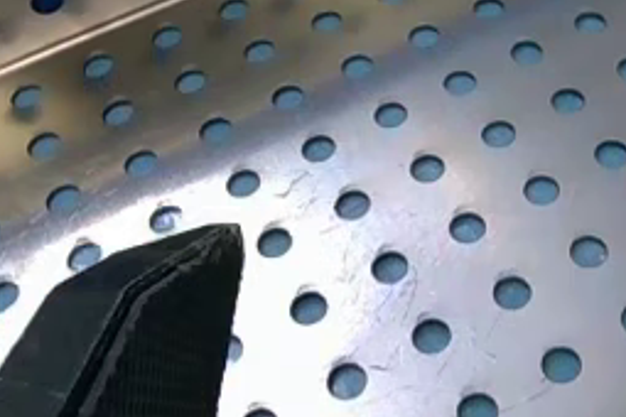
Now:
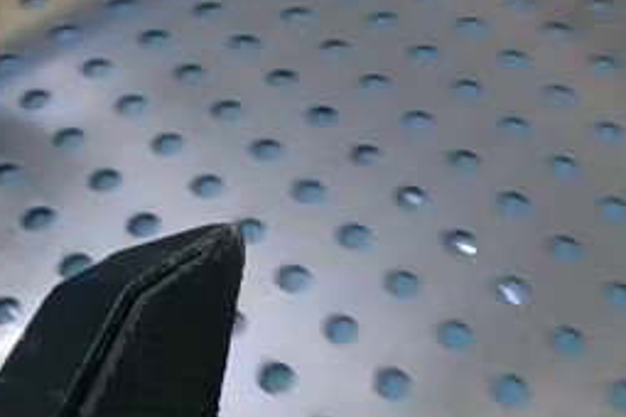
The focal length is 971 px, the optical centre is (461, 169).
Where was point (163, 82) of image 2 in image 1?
[578, 159]
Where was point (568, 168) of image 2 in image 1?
out of view
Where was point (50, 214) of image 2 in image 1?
[441, 322]
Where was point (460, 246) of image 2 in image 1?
out of view
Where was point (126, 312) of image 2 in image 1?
on the gripper
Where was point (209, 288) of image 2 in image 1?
on the gripper
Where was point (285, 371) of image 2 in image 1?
out of view
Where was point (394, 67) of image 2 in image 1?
out of view
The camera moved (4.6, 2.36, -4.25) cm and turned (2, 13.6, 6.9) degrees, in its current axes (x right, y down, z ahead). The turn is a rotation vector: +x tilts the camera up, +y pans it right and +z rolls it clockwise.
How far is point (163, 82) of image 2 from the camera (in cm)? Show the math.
Same point in image 1: (578, 159)
Lens distortion: small
Without the rotation = (578, 159) rotated by (-2, -13.6, -6.9) degrees = (347, 193)
Disparity in x = 347 - 163 = 184 px
Pixels from centre = 347 - 461 = -114 px
Depth = (focal length · move right - pixels from centre · move ahead) / disparity = (971 · 4.6 - (-114) · (-4.25)) / 184 = (4466.6 - 484.5) / 184 = 3982.1 / 184 = 21.6 cm
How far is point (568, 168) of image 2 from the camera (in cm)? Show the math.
Same point in image 1: out of view, so can't triangulate
Depth ≈ 20.8 cm
